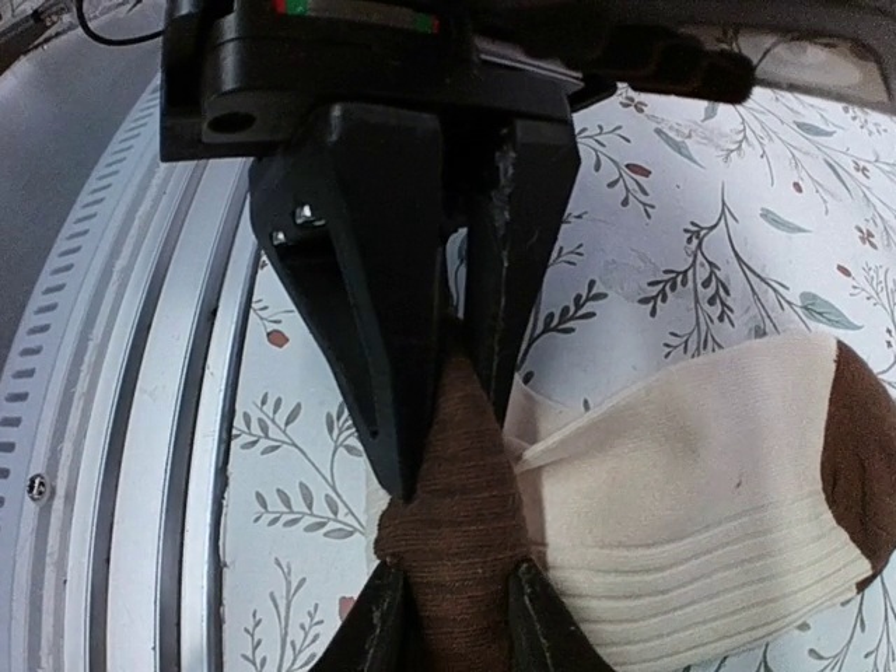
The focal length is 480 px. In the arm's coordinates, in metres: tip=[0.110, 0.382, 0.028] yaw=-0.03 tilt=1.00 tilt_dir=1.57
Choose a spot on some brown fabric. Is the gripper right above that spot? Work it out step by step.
Brown fabric: at (458, 542)
Where the gripper would land: (460, 580)
Offset right in the image: about 0.002 m
Offset up in the image: about 0.005 m
Image right, in the arm's axes = (cos(yaw), sin(yaw)) = (cos(-0.03), sin(-0.03)) = (1.000, -0.030)
Image up, in the arm's axes = (-sin(yaw), cos(yaw)) = (0.030, 1.000)
Move = offset right * image right + offset up * image up = 0.002 * (1.000, -0.030) + 0.005 * (0.030, 1.000) = (0.002, 0.005) m
Target = tip + move = (0.110, 0.382) + (0.002, 0.005) = (0.112, 0.387) m
Length of the move = sqrt(0.002^2 + 0.005^2) = 0.005 m
Lined up (within 0.02 m)? 0.005 < 0.02, so yes
